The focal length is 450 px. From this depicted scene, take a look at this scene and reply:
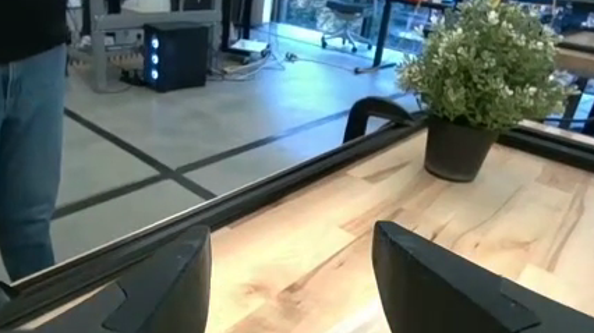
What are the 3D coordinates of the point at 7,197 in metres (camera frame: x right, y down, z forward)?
(-0.663, 0.071, 0.965)

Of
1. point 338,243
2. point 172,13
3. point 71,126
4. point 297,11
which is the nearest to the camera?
point 338,243

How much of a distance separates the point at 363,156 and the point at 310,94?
10.471ft

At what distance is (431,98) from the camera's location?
0.539 m

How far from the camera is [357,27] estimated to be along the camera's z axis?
491.5 centimetres

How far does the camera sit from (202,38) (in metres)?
3.371

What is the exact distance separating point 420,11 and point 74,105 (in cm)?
336.1

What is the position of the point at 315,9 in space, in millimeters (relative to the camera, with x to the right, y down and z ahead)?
(194, -1738, 5022)

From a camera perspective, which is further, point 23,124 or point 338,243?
point 23,124

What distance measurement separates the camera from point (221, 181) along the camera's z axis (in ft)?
7.314

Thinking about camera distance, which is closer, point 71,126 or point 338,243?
point 338,243

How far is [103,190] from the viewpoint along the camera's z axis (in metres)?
1.982

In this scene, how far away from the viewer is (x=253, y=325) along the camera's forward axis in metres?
0.320

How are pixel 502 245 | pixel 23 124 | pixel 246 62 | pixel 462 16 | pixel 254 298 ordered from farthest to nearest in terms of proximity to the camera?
pixel 246 62 → pixel 23 124 → pixel 462 16 → pixel 502 245 → pixel 254 298

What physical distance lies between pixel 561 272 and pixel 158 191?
72.02 inches

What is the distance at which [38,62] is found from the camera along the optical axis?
32.70 inches

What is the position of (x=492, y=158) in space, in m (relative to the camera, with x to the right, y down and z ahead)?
(0.287, -0.012, 0.700)

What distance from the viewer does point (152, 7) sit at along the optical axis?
3.444 m

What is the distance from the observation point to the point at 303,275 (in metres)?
0.380

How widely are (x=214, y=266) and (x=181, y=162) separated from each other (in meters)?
2.050

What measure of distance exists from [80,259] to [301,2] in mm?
5115

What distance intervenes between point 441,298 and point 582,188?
665mm

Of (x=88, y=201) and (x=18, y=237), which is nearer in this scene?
(x=18, y=237)
